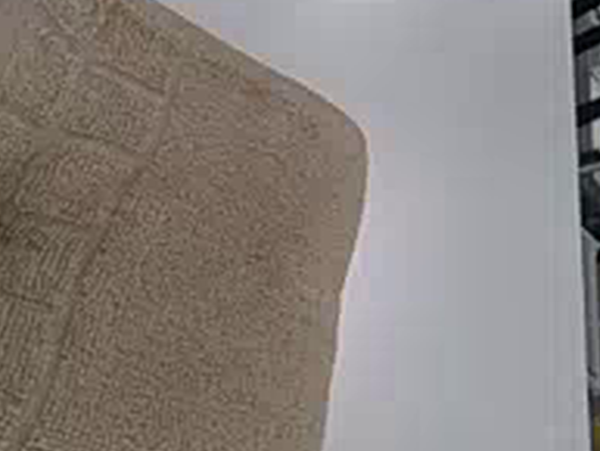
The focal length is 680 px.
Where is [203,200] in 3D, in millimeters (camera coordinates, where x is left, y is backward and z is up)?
(36, -246, 9)

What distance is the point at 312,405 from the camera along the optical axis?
0.256 m

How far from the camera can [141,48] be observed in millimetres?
244

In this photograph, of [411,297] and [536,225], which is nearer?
[411,297]

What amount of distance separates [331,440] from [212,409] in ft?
0.252

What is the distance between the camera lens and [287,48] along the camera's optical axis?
13.59 inches

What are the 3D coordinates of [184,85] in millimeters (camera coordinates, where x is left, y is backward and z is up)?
(44, -255, 53)

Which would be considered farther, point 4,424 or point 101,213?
point 101,213

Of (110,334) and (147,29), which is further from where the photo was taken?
(147,29)

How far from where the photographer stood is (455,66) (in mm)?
468

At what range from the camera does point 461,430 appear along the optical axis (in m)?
0.353

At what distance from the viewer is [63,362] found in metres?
0.197

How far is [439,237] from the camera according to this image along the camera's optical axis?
1.288ft

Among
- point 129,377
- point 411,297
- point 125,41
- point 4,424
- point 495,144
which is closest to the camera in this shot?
point 4,424

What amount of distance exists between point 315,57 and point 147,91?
139 mm

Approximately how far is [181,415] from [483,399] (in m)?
0.209

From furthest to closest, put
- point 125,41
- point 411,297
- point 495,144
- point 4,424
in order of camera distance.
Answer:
point 495,144, point 411,297, point 125,41, point 4,424

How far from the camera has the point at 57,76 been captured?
21.7 centimetres

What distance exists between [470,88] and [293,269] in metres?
0.263

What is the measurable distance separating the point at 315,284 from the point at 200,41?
0.106 meters

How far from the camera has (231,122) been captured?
0.264 metres

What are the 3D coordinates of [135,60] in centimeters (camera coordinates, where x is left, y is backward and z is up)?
(6.1, -24.2, 6.0)
